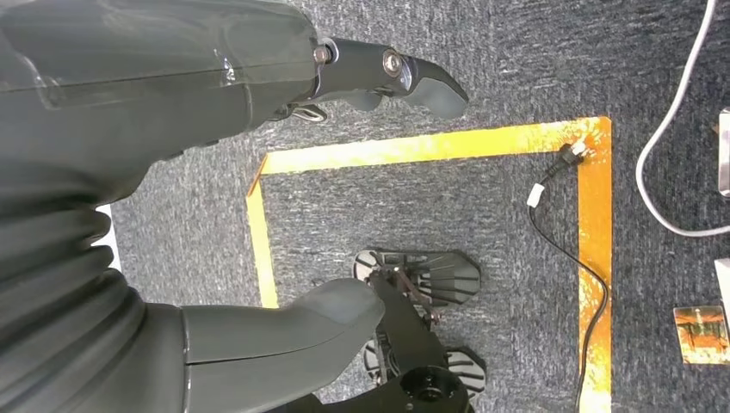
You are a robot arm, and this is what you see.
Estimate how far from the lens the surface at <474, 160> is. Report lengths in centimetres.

Roughly 24.3 cm from the viewpoint.

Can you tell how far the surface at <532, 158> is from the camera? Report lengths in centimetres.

Looks like 22.8 cm.

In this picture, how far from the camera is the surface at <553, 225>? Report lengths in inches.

About 9.1 in from the camera.

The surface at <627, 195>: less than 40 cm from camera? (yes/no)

yes

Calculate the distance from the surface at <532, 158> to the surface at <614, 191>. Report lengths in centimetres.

It's about 4.9 cm.

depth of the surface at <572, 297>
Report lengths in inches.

The surface at <572, 297> sits about 9.2 in away.

